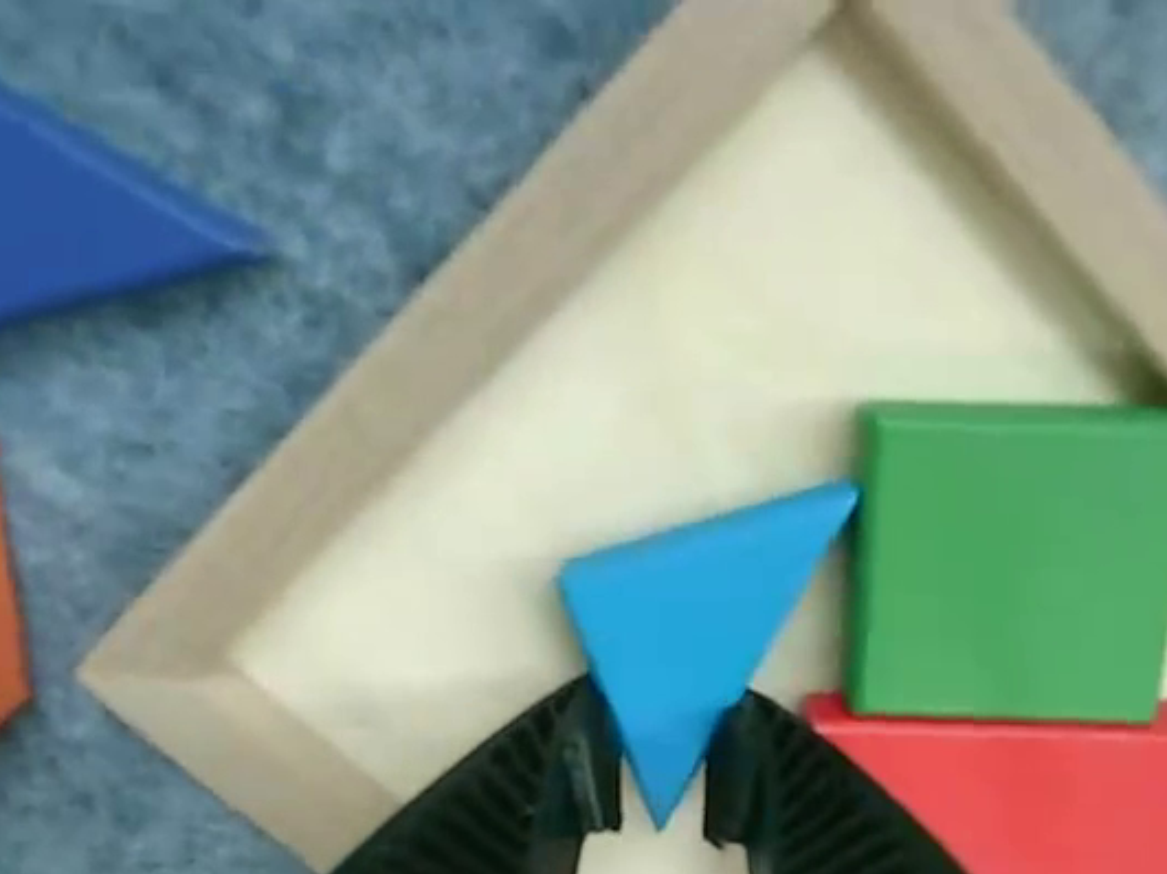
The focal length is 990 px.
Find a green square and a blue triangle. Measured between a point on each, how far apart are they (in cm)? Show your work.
Green square: at (1023, 528), depth ≈ 10.3 cm
Blue triangle: at (680, 609), depth ≈ 10.8 cm
Offset in the image plane ≈ 3.7 cm
Depth offset = 10.8 - 10.3 = 0.5 cm
Straight-line distance = sqrt(offset in the image plane^2 + depth offset^2) = sqrt(3.7^2 + 0.5^2) = 3.7 cm
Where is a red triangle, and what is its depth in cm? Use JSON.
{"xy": [1084, 824], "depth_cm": 11.5}
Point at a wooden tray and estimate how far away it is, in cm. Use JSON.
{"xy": [820, 207], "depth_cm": 10.1}
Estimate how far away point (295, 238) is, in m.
0.10
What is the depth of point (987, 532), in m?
0.10
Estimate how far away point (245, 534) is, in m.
0.11
